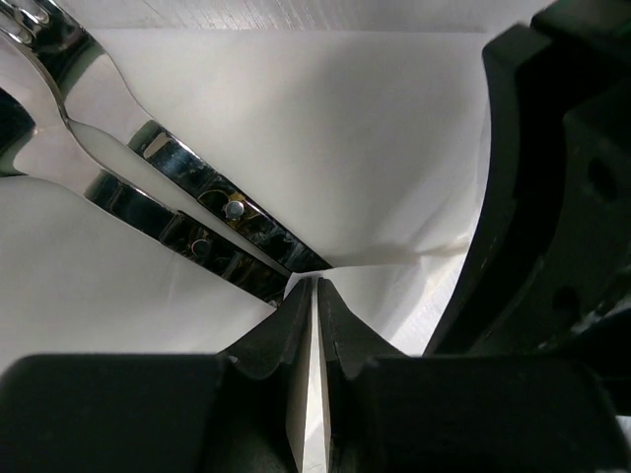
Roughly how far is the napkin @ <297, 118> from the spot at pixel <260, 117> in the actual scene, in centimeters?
1.4 cm
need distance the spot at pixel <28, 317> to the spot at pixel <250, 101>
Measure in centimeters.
10.5 cm
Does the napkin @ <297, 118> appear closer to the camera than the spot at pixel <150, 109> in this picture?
No
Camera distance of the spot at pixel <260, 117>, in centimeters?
13.5 cm
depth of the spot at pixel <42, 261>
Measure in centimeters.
12.4 cm
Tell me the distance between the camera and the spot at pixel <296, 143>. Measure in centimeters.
14.4 cm
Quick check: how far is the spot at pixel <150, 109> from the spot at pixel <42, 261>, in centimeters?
6.0 cm
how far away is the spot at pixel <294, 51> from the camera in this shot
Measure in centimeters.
13.2 cm
